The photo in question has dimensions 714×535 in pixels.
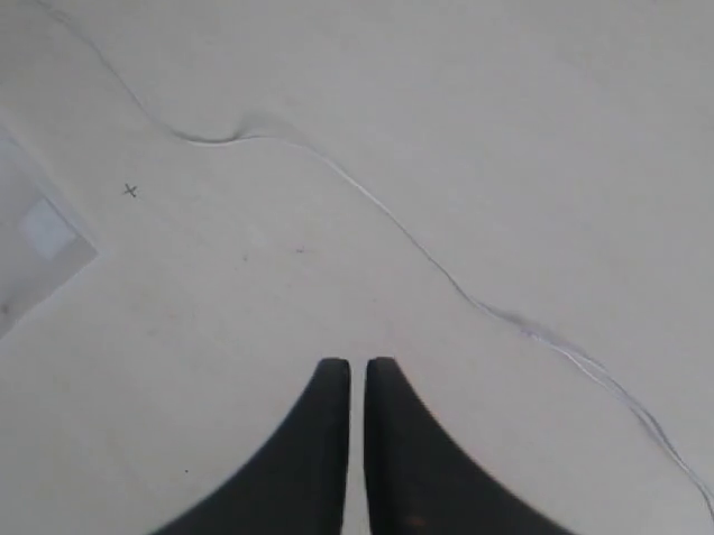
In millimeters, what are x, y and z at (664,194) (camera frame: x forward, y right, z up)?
(313, 172, 41)

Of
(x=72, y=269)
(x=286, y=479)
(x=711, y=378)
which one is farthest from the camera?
(x=72, y=269)

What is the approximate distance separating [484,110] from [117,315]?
0.820ft

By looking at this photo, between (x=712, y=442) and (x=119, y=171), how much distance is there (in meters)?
0.373

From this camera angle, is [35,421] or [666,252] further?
[35,421]

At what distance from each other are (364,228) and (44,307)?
199mm

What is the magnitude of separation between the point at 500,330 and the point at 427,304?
0.044 metres

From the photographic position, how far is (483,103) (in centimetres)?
32.1

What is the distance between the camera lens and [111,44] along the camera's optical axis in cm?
33.8

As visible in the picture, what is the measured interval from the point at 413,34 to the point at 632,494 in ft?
0.949

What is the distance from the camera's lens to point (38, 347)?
0.339 metres

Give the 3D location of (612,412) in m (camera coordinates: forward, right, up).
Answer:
(0.314, 0.142, -0.080)

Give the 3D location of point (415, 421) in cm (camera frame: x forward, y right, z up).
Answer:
(9.1, 1.0, -2.5)

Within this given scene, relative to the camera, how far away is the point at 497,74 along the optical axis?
12.63 inches

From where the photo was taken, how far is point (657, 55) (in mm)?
314

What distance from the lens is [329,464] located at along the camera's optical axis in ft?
0.257

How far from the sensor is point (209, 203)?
1.091 feet

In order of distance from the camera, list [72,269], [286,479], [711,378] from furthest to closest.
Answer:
1. [72,269]
2. [711,378]
3. [286,479]

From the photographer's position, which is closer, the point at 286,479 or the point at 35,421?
the point at 286,479

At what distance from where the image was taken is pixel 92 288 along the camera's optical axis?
33.7 centimetres

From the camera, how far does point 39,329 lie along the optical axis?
339mm

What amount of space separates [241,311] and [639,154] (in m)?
0.246

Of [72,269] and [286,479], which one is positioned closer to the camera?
[286,479]
